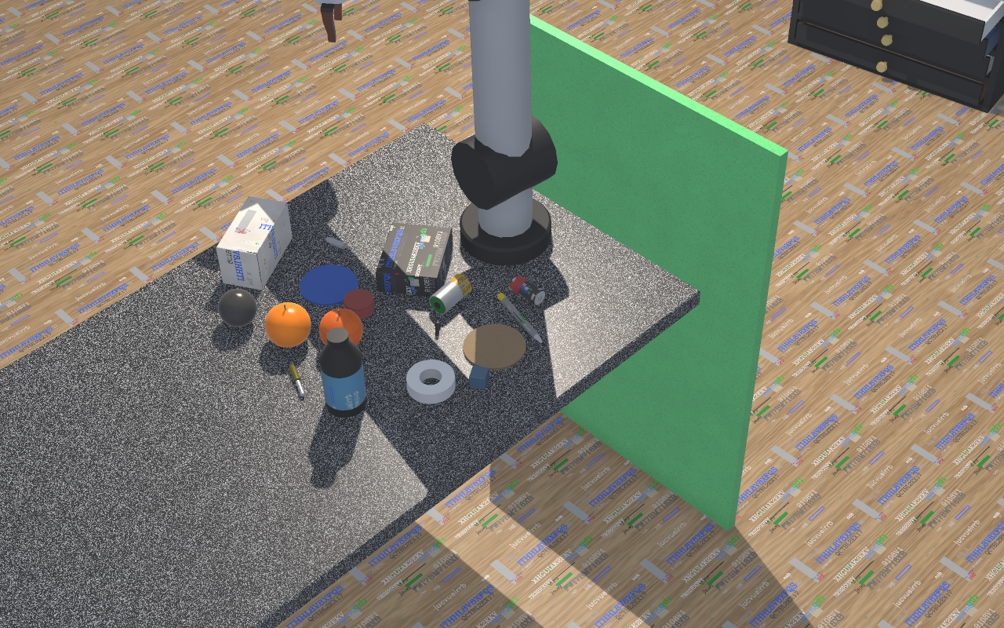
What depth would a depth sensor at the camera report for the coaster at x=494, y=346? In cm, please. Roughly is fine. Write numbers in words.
two hundred sixteen centimetres

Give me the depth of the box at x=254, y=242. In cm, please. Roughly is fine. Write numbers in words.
two hundred twenty-three centimetres

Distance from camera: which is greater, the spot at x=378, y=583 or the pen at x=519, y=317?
the spot at x=378, y=583

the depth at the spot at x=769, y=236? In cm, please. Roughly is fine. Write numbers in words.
two hundred thirty centimetres

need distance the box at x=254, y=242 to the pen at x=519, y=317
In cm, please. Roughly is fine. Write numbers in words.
forty-one centimetres

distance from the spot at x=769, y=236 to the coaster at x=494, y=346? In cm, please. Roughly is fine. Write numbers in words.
forty-eight centimetres

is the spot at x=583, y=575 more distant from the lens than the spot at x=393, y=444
yes

